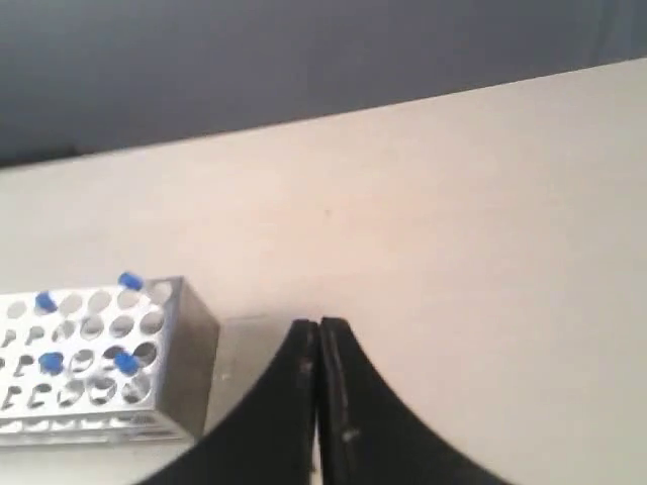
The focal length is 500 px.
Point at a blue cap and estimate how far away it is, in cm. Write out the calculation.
Location: (128, 280)
Edges: (119, 276), (142, 286)
Size in pixels = sqrt((142 - 119)^2 + (286 - 276)^2) = 25 px
Actual size ≈ 1.8 cm
Depth = focal length * actual size / size in pixels = 500 * 1.8 / 25 = 36.0 cm
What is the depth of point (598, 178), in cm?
48.9
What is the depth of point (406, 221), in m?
0.507
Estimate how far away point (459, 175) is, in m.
0.534
